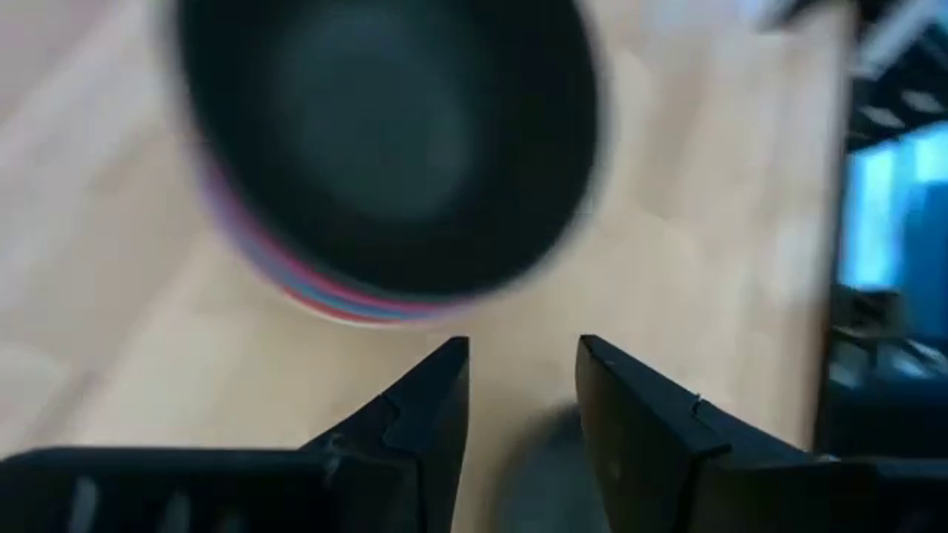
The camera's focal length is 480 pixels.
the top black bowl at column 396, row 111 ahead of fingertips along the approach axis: 11.5 cm
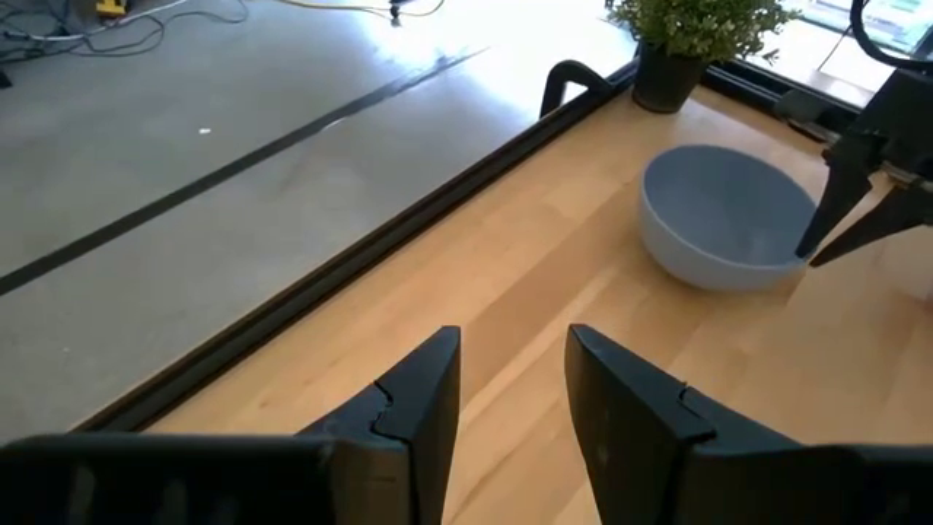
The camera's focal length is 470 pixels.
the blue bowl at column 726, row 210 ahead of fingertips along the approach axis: 35.3 cm
